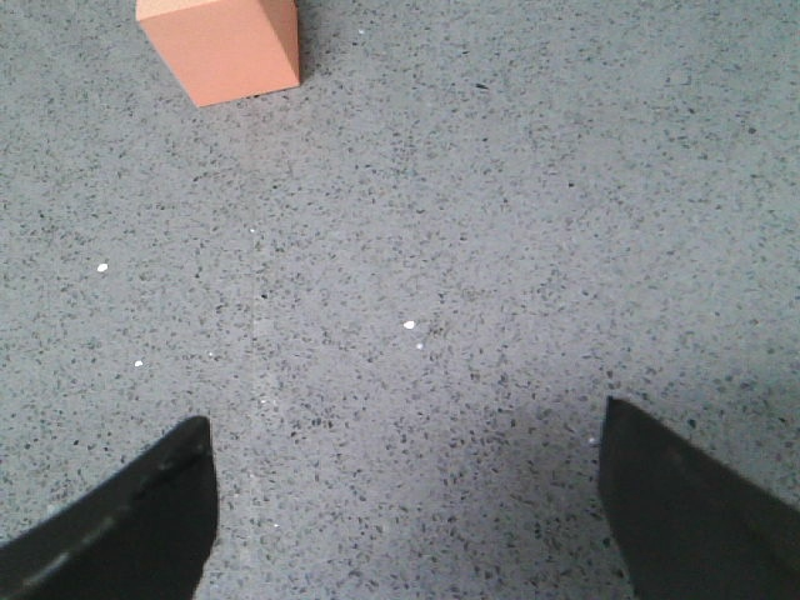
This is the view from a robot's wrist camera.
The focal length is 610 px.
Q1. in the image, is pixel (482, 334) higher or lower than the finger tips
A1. higher

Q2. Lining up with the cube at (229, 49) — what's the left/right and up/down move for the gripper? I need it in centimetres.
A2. left by 8.8, up by 7.3

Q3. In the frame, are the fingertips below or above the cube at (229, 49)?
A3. below

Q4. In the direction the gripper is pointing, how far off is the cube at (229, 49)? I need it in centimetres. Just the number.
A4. 23.3

